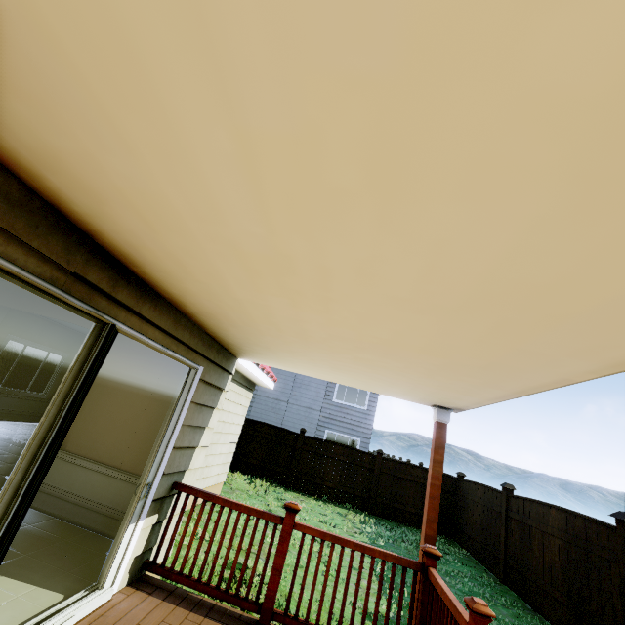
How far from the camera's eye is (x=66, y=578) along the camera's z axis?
2857mm

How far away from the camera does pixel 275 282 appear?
1794 mm

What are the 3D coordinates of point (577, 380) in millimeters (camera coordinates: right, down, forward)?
(1675, 429, 1974)

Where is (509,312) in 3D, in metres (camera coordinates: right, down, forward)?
(0.90, 0.00, 1.43)

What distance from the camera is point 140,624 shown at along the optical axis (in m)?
2.55

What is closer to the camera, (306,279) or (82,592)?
(306,279)

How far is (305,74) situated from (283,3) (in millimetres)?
128

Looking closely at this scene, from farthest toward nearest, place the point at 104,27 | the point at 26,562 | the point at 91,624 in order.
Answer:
the point at 26,562 → the point at 91,624 → the point at 104,27

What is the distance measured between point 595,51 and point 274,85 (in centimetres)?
63

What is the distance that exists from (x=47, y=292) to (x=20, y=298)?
4863mm

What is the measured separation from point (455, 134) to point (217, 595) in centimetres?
417

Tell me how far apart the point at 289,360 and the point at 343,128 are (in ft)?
10.4

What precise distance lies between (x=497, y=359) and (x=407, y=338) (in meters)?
0.58

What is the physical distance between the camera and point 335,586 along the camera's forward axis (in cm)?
305

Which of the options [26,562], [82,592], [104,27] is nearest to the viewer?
[104,27]

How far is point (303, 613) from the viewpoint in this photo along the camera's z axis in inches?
159

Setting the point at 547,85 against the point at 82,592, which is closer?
the point at 547,85

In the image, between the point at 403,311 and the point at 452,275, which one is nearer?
the point at 452,275

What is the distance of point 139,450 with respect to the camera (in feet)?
13.7

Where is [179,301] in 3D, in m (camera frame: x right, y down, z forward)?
(-1.13, -0.10, 2.65)

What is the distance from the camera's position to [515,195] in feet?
2.82

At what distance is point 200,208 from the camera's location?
130 cm

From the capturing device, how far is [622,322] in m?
1.28
